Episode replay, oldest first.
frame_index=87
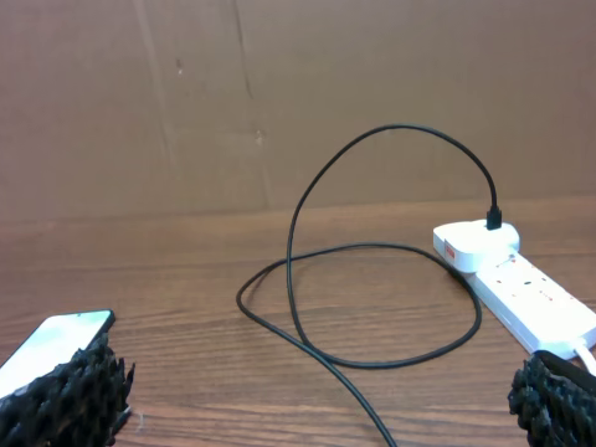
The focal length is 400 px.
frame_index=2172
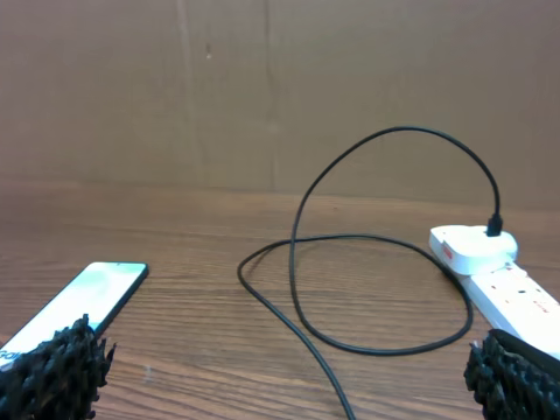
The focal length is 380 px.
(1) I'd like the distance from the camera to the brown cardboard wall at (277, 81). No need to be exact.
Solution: The brown cardboard wall at (277, 81) sits about 23 in away.
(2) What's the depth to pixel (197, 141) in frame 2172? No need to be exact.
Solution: Depth: 26 in.
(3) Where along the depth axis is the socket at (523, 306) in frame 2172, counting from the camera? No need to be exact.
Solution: Depth: 13 in.
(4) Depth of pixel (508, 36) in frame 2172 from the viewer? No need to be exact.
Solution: 19 in from the camera.
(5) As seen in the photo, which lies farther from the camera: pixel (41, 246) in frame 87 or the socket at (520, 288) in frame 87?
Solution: That would be pixel (41, 246) in frame 87.
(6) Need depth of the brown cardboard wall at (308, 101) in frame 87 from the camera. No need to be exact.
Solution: 23 in or so.
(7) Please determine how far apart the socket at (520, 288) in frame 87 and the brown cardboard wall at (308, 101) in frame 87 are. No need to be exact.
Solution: About 15 in, straight-line.
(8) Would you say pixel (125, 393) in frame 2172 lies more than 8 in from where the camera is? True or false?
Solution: true
